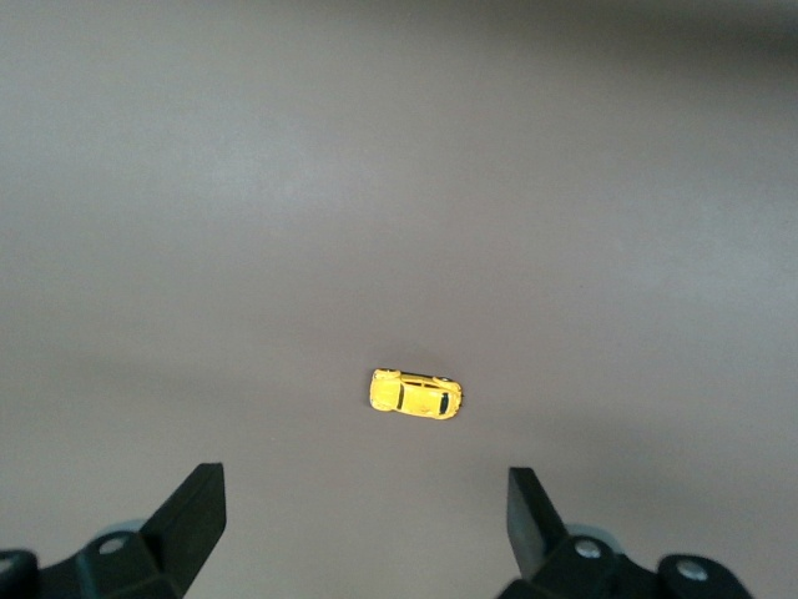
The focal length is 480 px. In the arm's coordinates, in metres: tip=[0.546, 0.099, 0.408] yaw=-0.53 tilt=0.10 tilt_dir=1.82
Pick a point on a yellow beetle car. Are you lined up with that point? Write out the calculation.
Yellow beetle car: pixel (412, 393)
Spot straight below the gripper: (414, 335)
Gap right in the picture ≈ -0.001 m
Gap up in the picture ≈ -0.062 m
Picture right, in the arm's axes = (cos(yaw), sin(yaw)) = (cos(-0.53), sin(-0.53)) = (0.863, -0.506)
Picture up, in the arm's axes = (-sin(yaw), cos(yaw)) = (0.506, 0.863)
Move = gap right × picture right + gap up × picture up = -0.001 × (0.863, -0.506) + (-0.062) × (0.506, 0.863) = (-0.032, -0.053) m
Goal = tip + move = (0.546, 0.099) + (-0.032, -0.053) = (0.514, 0.046) m
Distance to move = √((-0.032)² + (-0.053)²) = 0.062 m
Lined up (within 0.02 m)? 0.062 ≥ 0.02, so no
